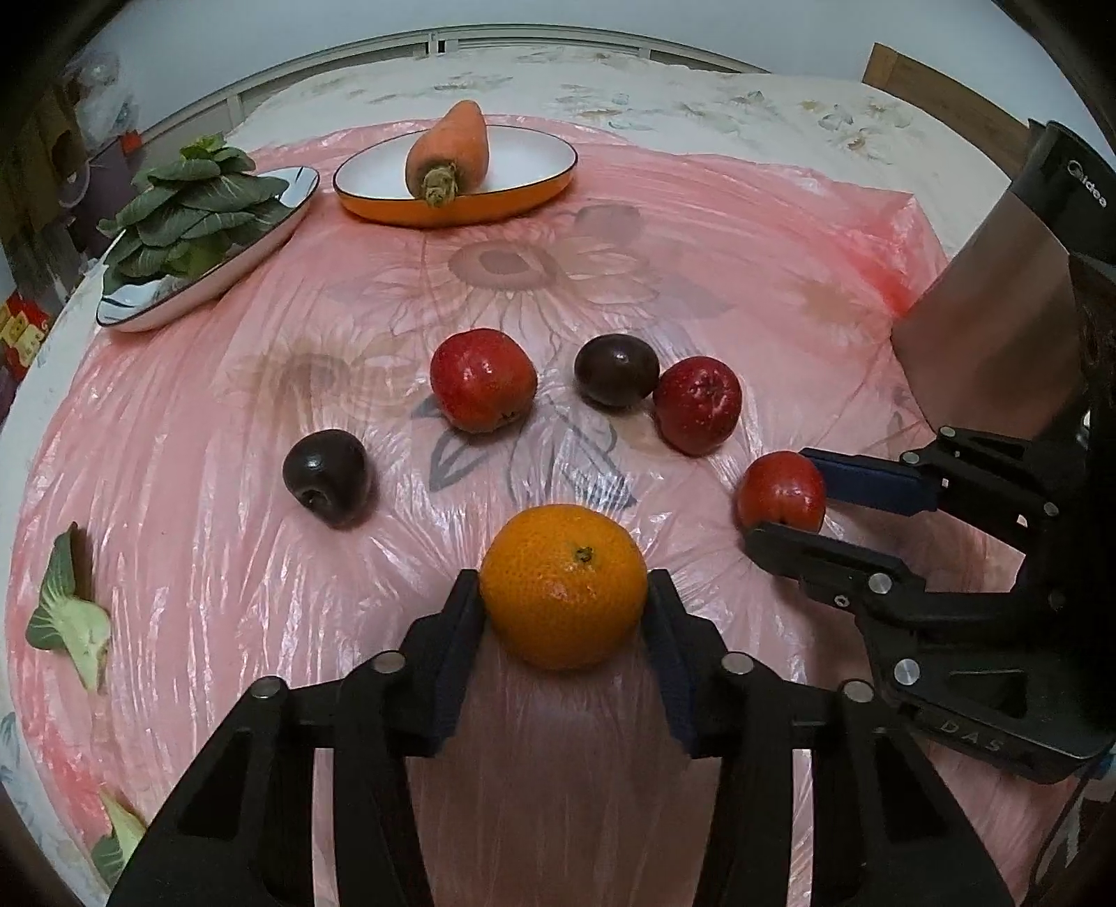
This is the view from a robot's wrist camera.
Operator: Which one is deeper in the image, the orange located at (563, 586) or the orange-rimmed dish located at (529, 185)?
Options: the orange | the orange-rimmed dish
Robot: the orange-rimmed dish
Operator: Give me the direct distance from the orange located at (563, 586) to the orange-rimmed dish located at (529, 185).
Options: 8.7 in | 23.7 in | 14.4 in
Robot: 8.7 in
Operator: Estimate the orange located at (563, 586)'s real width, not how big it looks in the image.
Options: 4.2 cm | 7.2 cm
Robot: 4.2 cm
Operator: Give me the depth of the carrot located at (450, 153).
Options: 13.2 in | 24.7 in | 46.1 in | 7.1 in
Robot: 7.1 in
